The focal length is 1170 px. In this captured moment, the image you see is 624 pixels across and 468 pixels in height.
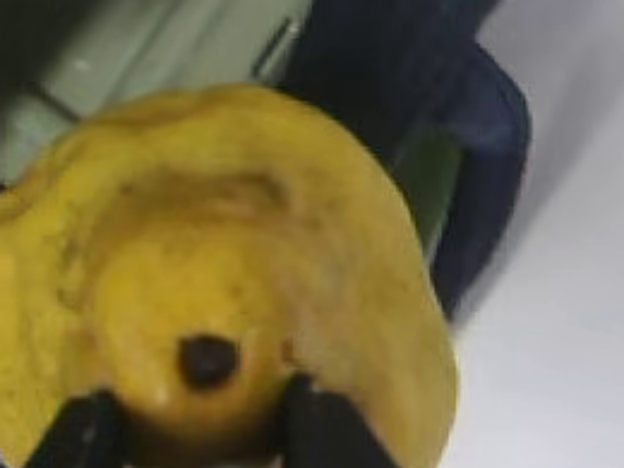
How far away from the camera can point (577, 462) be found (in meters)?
0.348

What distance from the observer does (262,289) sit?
118mm

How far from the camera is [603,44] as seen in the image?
358 mm

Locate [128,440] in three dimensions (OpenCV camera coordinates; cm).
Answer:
(-1.8, 2.1, 11.6)

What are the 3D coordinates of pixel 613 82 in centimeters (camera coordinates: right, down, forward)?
(8.8, -4.5, 35.7)

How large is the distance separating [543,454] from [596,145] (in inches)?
3.62

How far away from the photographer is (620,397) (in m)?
0.348

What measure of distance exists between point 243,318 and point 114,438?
0.018 metres

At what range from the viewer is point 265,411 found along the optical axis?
11.8cm

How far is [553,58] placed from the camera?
1.181ft

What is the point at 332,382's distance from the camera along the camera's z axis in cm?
12.6

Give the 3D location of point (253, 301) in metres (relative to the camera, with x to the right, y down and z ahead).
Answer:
(-0.006, 0.007, 0.117)

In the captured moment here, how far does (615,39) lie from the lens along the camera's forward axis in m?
0.358

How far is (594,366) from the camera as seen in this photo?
1.148 ft
